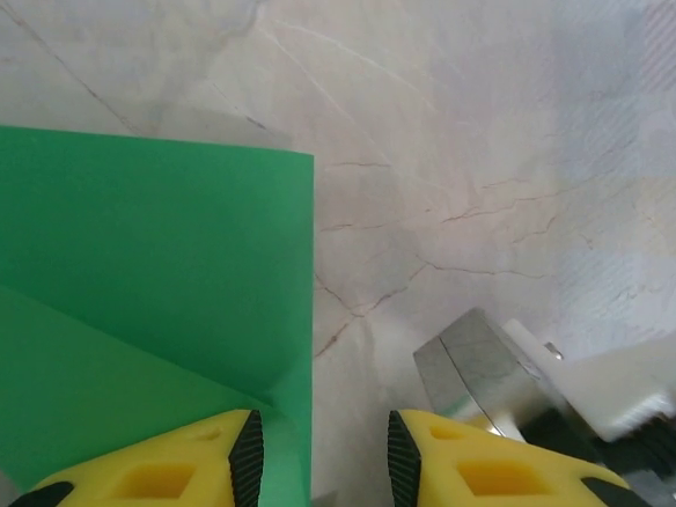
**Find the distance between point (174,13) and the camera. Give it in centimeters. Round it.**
9 centimeters

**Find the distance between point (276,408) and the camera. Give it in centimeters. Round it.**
11 centimeters

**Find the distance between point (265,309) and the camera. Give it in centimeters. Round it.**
11 centimeters

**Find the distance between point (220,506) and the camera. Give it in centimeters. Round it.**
6 centimeters

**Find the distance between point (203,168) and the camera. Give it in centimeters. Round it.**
9 centimeters

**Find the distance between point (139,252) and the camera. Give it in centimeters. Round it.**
9 centimeters

